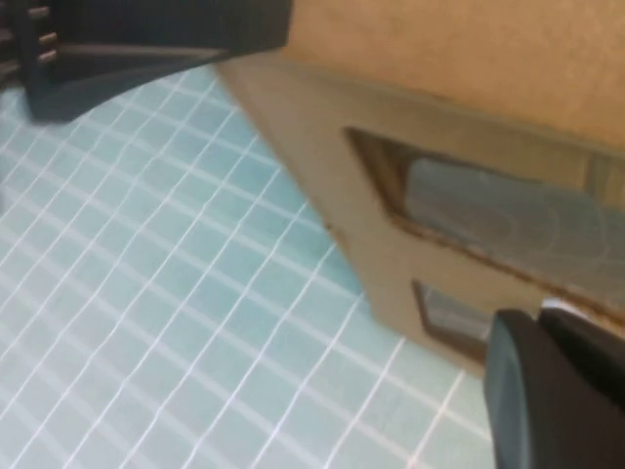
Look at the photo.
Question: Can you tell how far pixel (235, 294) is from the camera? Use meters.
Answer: I'd estimate 0.521 meters.

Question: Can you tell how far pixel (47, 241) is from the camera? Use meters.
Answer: I'd estimate 0.649 meters.

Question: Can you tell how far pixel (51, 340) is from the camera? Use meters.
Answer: I'd estimate 0.574 meters.

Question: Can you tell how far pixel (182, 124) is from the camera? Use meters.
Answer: I'd estimate 0.663 meters.

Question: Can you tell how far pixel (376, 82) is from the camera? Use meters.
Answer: I'd estimate 0.179 meters.

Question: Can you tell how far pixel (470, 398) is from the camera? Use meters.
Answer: I'd estimate 0.406 meters.

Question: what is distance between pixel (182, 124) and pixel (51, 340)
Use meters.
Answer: My estimate is 0.266 meters.

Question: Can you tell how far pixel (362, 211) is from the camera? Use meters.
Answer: Around 0.270 meters.

